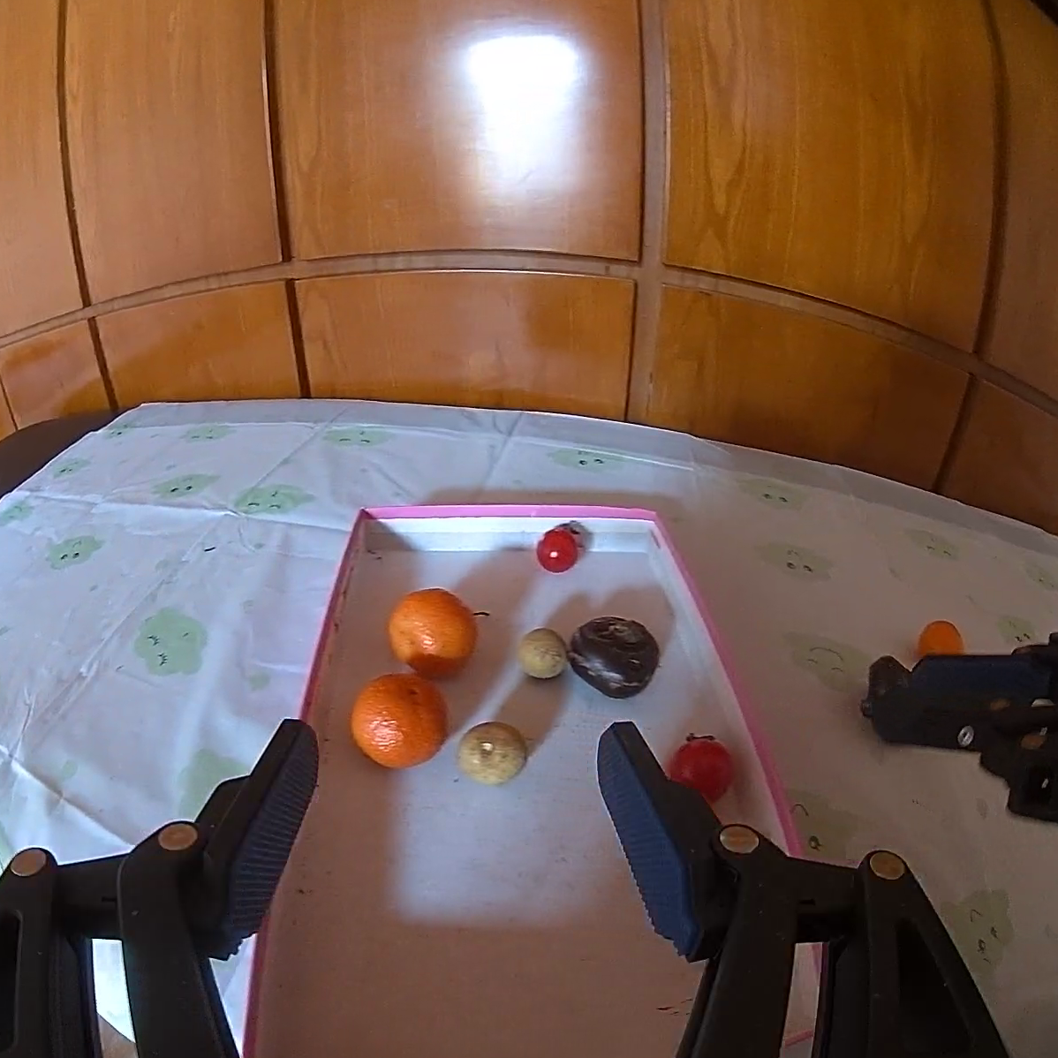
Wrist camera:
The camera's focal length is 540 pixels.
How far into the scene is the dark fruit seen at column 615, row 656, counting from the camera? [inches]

Approximately 9.3 in

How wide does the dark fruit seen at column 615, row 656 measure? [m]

Approximately 0.042 m

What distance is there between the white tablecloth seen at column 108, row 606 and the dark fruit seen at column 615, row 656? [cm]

Approximately 32.0 cm

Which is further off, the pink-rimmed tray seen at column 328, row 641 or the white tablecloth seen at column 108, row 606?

The white tablecloth

